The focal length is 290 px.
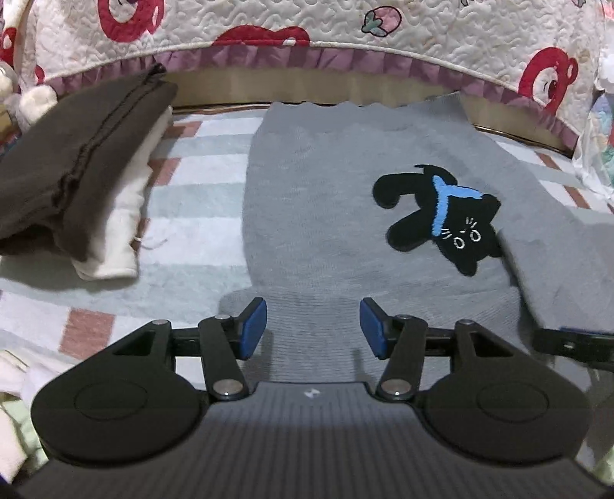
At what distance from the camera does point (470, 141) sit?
477 mm

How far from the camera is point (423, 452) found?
0.04m

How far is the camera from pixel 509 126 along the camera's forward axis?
1.747 ft

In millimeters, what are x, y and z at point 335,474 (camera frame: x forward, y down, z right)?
(37, 40, 5)

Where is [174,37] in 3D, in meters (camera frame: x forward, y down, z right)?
(0.380, -0.365, -0.241)

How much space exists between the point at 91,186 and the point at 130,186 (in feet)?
0.22

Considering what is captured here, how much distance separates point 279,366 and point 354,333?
68 mm

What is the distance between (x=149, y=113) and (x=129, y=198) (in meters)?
0.14

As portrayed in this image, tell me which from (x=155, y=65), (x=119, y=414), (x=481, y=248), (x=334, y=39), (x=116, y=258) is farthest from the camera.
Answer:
(x=334, y=39)

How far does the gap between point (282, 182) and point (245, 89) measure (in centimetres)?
29.0

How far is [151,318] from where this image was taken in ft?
0.78

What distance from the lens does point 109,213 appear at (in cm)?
26.0

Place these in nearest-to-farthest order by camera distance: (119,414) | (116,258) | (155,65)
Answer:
1. (119,414)
2. (116,258)
3. (155,65)

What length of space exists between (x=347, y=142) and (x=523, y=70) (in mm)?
472

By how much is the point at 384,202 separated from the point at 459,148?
0.25m

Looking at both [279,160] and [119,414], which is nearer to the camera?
[119,414]

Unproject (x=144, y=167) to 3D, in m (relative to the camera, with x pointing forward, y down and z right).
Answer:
(0.343, -0.101, -0.226)

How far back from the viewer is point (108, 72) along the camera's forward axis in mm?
437

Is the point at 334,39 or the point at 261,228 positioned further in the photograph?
the point at 334,39

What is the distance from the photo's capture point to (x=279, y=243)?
303 millimetres

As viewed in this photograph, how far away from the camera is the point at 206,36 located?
41.1cm

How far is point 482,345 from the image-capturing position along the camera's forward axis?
0.264 feet

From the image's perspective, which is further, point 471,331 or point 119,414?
point 471,331
